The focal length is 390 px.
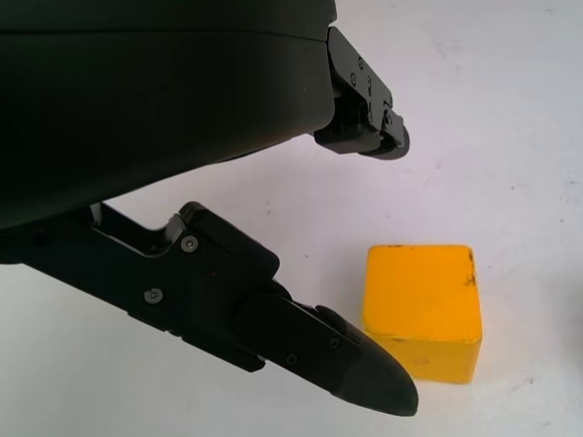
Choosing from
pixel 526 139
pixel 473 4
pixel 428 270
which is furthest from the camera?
pixel 473 4

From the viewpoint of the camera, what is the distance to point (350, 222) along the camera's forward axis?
240 millimetres

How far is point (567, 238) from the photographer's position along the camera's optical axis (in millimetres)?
196

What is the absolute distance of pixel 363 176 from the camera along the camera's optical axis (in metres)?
0.256

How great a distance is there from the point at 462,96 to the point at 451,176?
0.073 metres

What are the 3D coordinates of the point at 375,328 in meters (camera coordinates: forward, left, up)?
(0.152, -0.033, -0.042)

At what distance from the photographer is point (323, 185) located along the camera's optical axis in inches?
10.27

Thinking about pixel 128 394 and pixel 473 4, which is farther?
pixel 473 4

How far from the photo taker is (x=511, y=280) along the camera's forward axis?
19.3cm

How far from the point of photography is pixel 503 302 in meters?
0.189

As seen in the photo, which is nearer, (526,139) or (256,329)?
(256,329)

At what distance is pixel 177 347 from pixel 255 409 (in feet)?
0.196

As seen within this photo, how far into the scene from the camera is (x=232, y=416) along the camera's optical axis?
0.195m

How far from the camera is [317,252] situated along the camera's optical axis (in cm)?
23.5

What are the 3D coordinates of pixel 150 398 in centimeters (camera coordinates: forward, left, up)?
(21.1, 7.5, -9.5)

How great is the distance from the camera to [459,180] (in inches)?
9.09

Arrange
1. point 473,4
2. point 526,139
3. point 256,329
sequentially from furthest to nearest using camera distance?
point 473,4
point 526,139
point 256,329

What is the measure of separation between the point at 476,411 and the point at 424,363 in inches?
1.36

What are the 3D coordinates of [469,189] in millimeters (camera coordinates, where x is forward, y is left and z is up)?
(225, -103, 17)

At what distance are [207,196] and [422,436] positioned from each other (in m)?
0.200

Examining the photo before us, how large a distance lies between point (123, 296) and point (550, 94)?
0.277m

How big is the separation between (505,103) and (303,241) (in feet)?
0.528

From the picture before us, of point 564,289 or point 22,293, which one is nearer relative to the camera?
point 564,289
